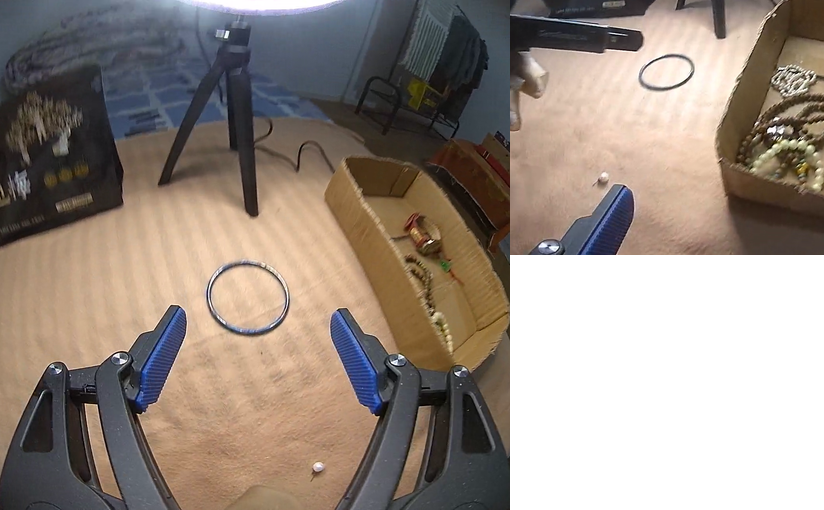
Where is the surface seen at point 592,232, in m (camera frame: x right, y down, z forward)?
(-0.026, 0.034, 0.091)

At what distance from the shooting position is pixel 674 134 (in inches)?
11.76

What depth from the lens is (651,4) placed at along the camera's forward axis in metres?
0.51

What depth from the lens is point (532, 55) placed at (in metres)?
0.48

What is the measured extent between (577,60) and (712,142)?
26.4 centimetres

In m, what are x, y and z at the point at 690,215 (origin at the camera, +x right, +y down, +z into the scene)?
(0.017, 0.074, 0.240)

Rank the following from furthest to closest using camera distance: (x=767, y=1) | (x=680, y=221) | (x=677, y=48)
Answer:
(x=767, y=1), (x=677, y=48), (x=680, y=221)

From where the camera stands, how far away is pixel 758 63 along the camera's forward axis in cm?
27.2

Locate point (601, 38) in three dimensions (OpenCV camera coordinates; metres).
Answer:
(-0.048, -0.061, 0.197)

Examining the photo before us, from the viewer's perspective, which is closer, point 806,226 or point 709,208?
point 806,226

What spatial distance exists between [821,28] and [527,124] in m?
0.41

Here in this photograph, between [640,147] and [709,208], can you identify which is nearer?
[709,208]

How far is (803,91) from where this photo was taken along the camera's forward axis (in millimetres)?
286

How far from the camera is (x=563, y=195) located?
0.28 metres

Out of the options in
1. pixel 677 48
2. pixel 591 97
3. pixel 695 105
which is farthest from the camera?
pixel 677 48

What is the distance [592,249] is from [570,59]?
40.1 cm

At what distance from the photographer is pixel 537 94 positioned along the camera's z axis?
0.24m

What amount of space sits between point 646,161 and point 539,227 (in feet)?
0.43

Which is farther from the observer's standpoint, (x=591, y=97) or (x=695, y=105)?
(x=591, y=97)

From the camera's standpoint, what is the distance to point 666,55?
390mm

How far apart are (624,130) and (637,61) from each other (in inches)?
4.73

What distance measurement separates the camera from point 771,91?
0.30 meters

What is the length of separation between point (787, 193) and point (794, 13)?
26.3 cm
